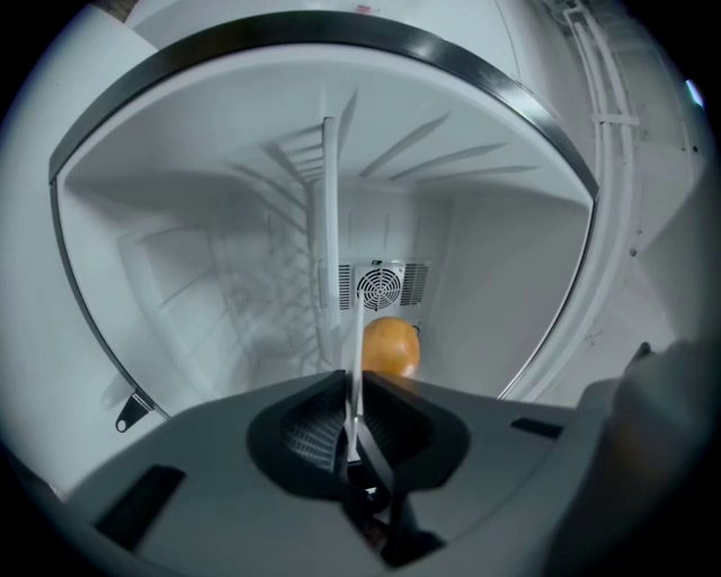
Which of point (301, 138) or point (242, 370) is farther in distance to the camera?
point (242, 370)

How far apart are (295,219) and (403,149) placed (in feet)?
0.61

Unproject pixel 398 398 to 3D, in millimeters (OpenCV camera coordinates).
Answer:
(18, 53, 72)

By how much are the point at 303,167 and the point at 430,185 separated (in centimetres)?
17.2

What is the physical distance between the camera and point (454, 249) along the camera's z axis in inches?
11.26

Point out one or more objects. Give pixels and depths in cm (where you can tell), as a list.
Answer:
- plate [358,362]
- orange food [390,347]
- round fan vent [381,286]: 30.7 cm

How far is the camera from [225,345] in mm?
219

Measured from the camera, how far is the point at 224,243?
0.22m

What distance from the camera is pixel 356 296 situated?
0.31m

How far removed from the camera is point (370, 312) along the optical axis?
0.33 meters

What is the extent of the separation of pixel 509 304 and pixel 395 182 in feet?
0.76

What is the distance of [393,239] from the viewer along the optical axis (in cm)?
27.8

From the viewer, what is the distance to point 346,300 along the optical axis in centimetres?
31.1

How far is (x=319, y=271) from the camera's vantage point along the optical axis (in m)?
0.28

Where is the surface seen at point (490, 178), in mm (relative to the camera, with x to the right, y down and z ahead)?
(125, -106, 123)

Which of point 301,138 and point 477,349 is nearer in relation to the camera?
point 301,138

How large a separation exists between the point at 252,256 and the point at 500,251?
0.37 meters

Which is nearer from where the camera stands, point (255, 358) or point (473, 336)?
point (473, 336)
